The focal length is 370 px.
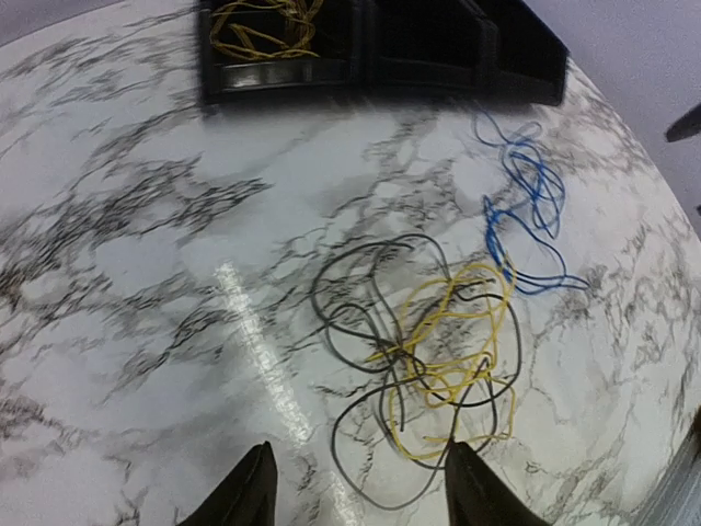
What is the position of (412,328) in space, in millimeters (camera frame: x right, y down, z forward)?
(34, 36, 226)

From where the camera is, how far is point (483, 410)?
21.6cm

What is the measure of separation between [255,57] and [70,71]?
18.0 centimetres

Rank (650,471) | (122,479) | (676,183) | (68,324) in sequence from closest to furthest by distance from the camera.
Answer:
(122,479) → (68,324) → (650,471) → (676,183)

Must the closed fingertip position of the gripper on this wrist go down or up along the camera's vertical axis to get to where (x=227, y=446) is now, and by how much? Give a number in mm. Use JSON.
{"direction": "down", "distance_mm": 41}

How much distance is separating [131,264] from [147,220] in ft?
0.10

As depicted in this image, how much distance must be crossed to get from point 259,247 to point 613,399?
0.30 meters

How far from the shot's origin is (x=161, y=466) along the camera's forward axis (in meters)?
0.16

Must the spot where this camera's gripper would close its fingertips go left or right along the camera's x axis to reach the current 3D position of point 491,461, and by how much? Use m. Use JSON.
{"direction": "right", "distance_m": 0.084}

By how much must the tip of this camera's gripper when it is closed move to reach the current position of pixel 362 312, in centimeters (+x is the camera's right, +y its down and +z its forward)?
(0.2, -2.8, 12.8)

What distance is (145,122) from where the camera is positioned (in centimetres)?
23.3

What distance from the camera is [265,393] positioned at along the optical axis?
190 millimetres

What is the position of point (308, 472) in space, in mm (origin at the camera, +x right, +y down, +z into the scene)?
(-27, 109, 178)

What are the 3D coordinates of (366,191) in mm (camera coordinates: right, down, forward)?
(6, -55, 256)

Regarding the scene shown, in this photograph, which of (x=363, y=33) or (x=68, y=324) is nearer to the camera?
(x=68, y=324)

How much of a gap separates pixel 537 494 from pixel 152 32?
0.51 metres

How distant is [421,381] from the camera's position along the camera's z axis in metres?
0.21

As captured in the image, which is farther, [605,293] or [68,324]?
[605,293]

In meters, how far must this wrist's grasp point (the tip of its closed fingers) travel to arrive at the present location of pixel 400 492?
0.12

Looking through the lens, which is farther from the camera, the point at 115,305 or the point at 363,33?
the point at 363,33

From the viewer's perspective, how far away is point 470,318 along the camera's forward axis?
0.24 m

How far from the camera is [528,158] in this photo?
32.3 cm

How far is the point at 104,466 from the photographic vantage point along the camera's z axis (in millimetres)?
149

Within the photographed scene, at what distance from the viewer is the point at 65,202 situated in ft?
0.64

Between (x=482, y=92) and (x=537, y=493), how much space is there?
330 mm

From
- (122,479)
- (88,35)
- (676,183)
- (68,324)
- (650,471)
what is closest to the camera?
(122,479)

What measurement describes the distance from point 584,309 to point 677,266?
228mm
